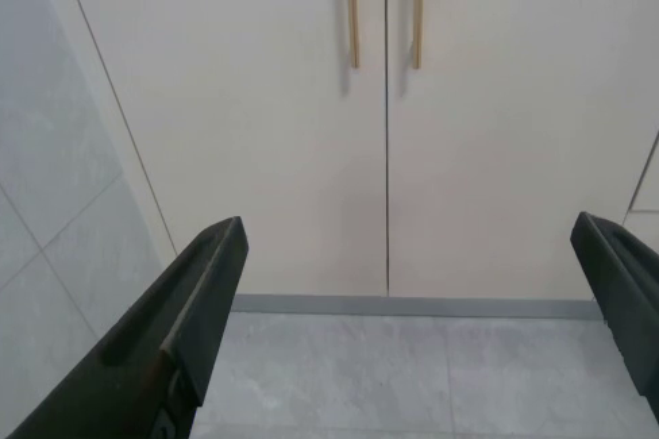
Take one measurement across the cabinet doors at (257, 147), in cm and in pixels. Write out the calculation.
Real size ~ 39.6 cm
Edges: (137, 147), (385, 147)
Apparent size = 385 - 137 = 248 px
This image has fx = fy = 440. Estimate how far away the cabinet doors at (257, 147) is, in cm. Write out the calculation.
Distance from the camera = focal length * real size / apparent size = 440 * 39.6 / 248 = 70.3 cm
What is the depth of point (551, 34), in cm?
58.1
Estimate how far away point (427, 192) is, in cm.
74.9
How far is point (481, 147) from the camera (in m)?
0.69
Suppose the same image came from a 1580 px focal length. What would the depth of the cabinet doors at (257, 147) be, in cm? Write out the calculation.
Distance from the camera = focal length * real size / apparent size = 1580 * 39.6 / 248 = 252.3 cm
